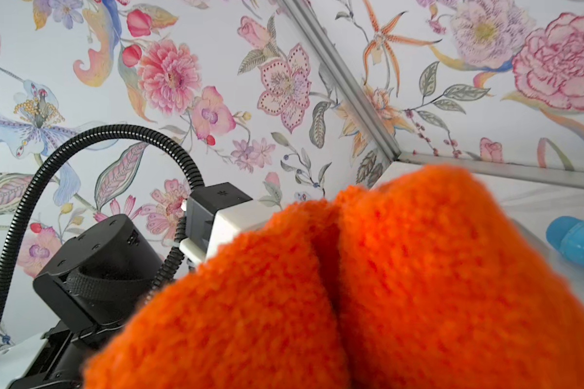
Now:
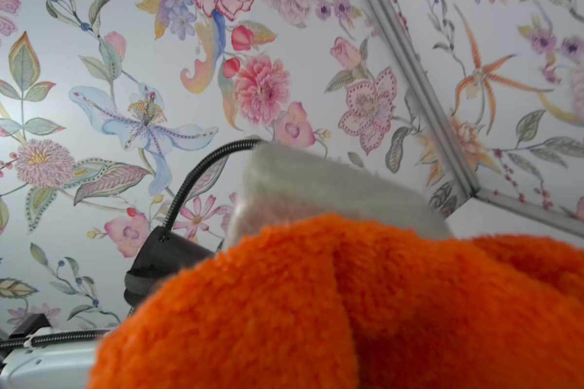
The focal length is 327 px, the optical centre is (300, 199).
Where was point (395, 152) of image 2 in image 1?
[318, 127]
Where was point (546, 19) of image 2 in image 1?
out of view
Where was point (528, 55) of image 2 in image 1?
[415, 9]
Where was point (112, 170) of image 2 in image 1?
[4, 183]
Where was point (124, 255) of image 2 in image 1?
[33, 277]
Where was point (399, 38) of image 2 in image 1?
[304, 14]
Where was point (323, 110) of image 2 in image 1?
[239, 92]
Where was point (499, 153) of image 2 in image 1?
[409, 113]
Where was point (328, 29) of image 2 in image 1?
[232, 9]
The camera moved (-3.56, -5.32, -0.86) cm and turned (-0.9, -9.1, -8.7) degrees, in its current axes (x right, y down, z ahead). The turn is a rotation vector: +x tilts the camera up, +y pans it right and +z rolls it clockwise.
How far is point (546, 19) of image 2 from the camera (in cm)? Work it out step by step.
In image 1: out of view, so can't triangulate
Depth by eye ≈ 43.6 cm
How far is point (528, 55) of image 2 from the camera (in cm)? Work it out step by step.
In image 1: (415, 9)
Lens distortion: small, but non-square pixels can throw off triangulation
Depth by eye ≈ 49.0 cm
